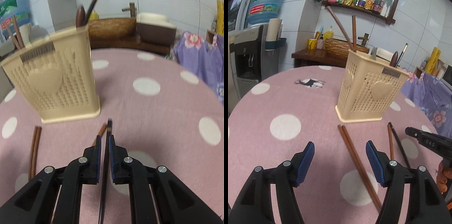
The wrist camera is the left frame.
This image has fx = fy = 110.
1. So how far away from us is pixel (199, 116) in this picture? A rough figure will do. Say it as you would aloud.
Eight inches
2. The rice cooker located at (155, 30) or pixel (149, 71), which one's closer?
Pixel (149, 71)
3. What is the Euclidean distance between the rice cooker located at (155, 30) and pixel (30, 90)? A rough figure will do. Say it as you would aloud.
Twenty-three inches
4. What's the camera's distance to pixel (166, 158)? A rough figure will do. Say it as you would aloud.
Six inches
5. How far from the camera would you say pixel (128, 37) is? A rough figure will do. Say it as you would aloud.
Twenty-four inches
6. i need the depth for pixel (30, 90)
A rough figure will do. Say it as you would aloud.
Five inches
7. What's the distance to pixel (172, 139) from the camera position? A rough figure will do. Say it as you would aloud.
Seven inches
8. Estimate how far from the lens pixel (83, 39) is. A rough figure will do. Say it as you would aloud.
Four inches
